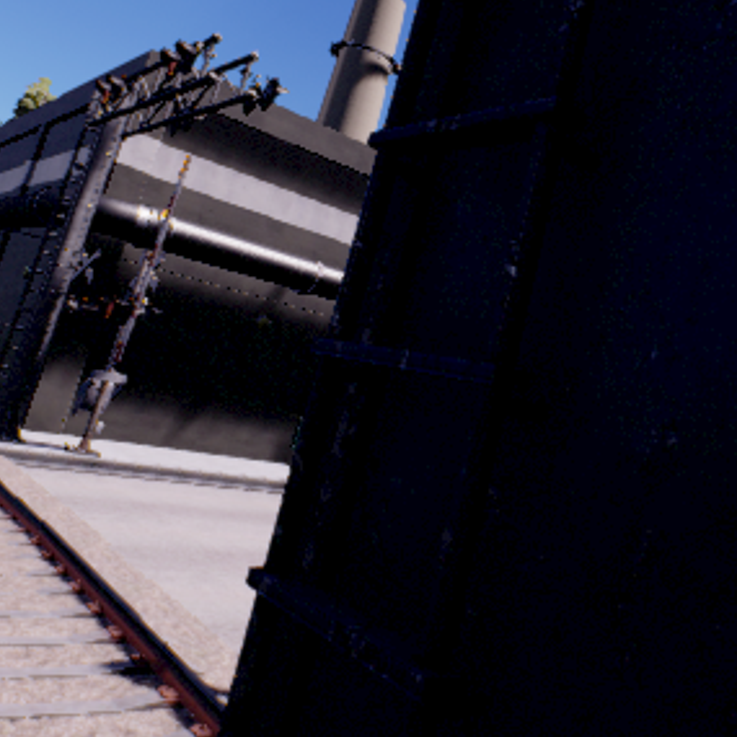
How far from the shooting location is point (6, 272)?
3266 cm

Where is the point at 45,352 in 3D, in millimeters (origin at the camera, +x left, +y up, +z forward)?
(8278, 715, 24722)

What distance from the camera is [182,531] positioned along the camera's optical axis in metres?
16.9

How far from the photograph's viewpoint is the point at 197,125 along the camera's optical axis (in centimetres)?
2586

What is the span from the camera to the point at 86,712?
802 cm

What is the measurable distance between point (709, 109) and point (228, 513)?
62.0 ft

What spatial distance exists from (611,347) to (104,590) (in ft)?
33.8

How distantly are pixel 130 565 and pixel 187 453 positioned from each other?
12.7 metres

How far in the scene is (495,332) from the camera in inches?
58.7

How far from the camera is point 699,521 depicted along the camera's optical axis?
4.18 ft

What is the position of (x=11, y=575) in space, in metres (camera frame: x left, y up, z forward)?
(4.15, -2.35, 11.90)

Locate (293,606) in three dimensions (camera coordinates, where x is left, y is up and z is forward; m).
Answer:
(0.12, -0.45, 1.81)

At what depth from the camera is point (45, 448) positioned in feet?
72.2

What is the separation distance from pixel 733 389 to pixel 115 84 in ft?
65.6

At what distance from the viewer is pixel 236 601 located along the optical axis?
42.3ft

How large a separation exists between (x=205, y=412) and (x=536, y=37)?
26.0 metres

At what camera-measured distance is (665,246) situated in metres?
1.42
